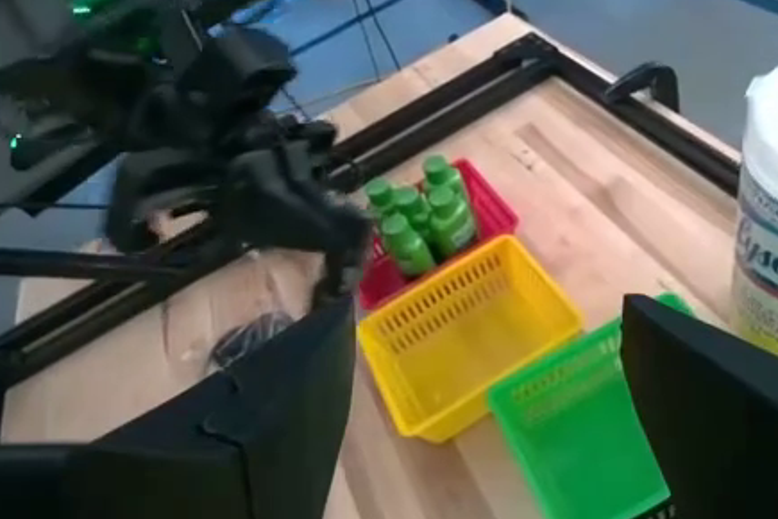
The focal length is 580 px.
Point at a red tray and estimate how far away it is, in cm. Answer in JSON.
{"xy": [505, 222], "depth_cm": 52.2}
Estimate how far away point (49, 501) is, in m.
0.04
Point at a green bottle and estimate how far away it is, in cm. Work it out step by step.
Location: (405, 244)
Endpoints: (387, 217), (423, 272)
Size in the image = √((423 − 387)² + (272 − 217)²) = 66 px
Physical size ≈ 5.8 cm
Depth = focal length × physical size / size in the image = 580 × 5.8 / 66 = 51.0 cm
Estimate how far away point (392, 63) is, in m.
2.58
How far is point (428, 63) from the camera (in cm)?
81.7
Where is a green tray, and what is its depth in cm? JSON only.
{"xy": [560, 403], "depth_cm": 43.2}
